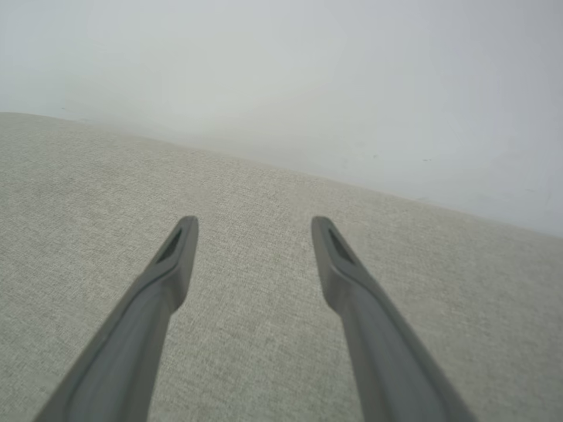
What's the depth of the point at (472,77) in this frame? I need it in inches. Tell me briefly.
=> Approximately 14.3 inches.
Depth estimate for the point at (475,34), please. I need it in inches. Answer in a sentence.
=> I'd estimate 13.4 inches.
Tell me which of the point at (523,98) and the point at (173,186) sits nearer to the lens. Answer in a sentence.
=> The point at (173,186) is closest.
The point at (402,347) — depth? I need it in inches. Tell me briefly.
=> Looks like 2.5 inches.
